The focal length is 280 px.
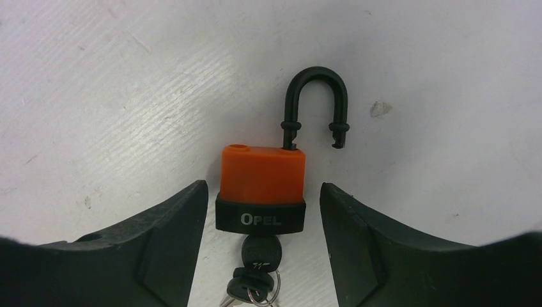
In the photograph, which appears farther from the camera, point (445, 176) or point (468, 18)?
point (445, 176)

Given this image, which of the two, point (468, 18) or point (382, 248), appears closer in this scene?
point (382, 248)

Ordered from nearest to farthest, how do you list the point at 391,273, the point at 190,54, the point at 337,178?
the point at 391,273 < the point at 190,54 < the point at 337,178

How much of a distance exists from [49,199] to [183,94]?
3.90 inches

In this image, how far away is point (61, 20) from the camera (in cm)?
13.0

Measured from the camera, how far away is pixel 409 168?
0.518 feet

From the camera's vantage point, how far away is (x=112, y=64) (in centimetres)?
13.6

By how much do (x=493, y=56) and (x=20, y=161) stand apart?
256 millimetres

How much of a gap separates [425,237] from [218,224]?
9.3 cm

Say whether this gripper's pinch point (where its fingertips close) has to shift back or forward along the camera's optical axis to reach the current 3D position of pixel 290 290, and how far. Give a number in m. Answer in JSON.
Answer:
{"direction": "forward", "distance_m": 0.030}

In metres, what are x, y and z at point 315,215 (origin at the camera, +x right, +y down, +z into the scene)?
(0.027, 0.037, 0.164)

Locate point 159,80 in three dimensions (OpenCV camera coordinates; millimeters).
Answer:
(-55, -36, 139)

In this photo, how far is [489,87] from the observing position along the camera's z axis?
146mm

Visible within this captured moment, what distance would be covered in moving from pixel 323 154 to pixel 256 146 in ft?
0.121

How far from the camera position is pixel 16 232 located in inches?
6.28

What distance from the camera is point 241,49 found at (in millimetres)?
136

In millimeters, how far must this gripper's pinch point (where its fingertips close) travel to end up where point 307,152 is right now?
31

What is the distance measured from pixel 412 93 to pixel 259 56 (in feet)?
0.271

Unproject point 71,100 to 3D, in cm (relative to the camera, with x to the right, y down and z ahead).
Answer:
(-10.0, -2.7, 14.0)

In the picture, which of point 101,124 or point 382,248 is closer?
point 382,248

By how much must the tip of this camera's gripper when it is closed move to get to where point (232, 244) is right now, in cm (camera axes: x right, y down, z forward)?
(-1.9, 3.7, 1.8)

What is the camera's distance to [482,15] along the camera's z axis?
0.136 meters

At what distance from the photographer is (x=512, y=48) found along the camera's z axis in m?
0.141

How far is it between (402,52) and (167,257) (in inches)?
5.55

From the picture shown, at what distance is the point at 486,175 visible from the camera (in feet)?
0.529

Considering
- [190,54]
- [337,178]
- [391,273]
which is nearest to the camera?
[391,273]

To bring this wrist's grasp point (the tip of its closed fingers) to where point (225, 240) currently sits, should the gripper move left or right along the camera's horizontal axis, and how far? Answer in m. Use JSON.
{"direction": "left", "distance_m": 0.023}
